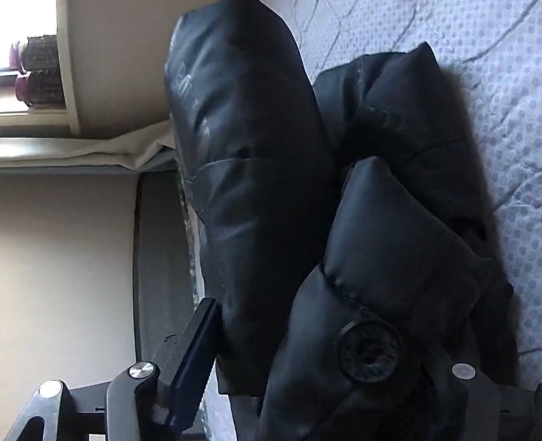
Measure how far the jacket at (354, 232) and the spot at (231, 63) are from each other. (in cm) Number only. 8.2
I want to know how far the spot at (533, 299) is from the camera. (in cm) Number only. 10.5
depth from camera for the jacket at (354, 232)
(in cm) Number only. 9.7
